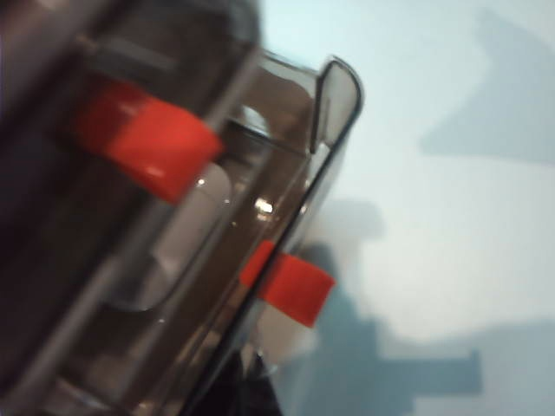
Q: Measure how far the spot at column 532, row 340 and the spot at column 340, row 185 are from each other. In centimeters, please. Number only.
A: 14
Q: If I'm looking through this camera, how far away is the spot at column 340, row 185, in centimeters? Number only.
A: 26
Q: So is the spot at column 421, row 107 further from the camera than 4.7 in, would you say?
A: yes
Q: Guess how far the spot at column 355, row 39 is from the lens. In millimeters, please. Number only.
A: 322
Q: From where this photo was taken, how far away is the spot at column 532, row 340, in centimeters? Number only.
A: 22
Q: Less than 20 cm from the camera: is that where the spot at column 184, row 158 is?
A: yes
